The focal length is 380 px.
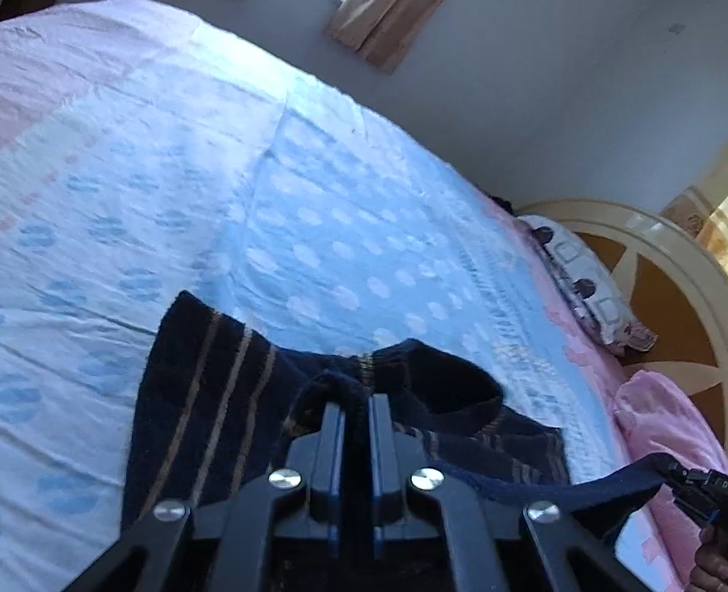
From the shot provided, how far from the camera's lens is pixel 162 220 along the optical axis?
0.268 meters

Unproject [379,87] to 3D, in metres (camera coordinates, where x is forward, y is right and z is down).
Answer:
(1.771, 0.089, -1.104)

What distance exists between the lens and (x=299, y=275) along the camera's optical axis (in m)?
0.336

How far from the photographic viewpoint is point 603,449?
1.818 ft

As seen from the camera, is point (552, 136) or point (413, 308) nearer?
point (413, 308)

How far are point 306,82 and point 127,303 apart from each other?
0.892 meters

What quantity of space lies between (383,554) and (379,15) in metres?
1.968

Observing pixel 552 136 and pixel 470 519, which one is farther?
pixel 552 136

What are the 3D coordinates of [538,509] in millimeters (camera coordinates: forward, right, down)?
(66, 38, 46)

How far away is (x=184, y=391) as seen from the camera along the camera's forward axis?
17.0 cm

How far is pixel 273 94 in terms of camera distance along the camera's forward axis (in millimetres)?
621

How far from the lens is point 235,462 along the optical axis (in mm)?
165

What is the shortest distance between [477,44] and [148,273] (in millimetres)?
2125

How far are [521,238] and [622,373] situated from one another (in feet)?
1.943

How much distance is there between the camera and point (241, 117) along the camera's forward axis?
0.476m

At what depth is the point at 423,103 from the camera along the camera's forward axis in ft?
6.141

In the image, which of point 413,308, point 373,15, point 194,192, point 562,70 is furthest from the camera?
point 562,70

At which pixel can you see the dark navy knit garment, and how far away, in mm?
(202, 383), 177 mm

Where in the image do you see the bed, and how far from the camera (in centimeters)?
[122,169], 27.0 centimeters
